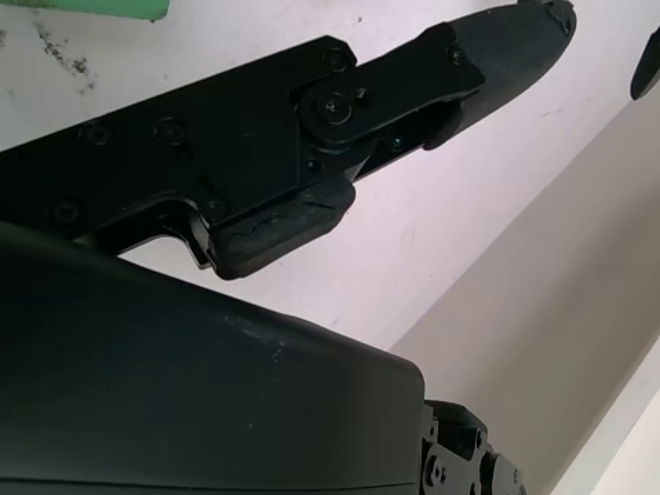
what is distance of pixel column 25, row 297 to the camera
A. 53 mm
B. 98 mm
A
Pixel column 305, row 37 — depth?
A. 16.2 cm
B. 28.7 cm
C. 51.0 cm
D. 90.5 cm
B
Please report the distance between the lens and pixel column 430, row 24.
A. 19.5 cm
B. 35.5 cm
B
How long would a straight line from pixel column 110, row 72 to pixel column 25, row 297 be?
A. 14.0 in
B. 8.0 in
B
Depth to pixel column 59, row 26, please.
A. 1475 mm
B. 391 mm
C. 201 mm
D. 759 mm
C
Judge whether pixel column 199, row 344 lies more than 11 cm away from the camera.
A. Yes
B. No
B
